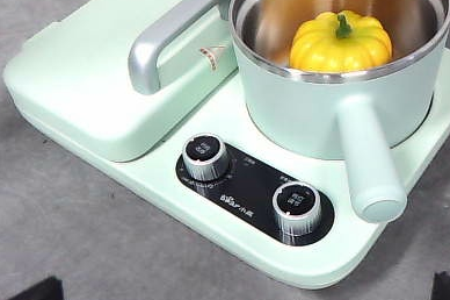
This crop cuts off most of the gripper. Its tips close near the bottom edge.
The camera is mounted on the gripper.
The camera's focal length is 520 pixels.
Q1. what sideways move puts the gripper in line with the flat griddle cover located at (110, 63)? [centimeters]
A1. Left by 11.6 cm.

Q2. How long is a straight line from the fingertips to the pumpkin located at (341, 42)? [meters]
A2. 0.311 m.

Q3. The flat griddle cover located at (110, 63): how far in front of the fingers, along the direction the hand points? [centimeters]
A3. 34.4 cm.

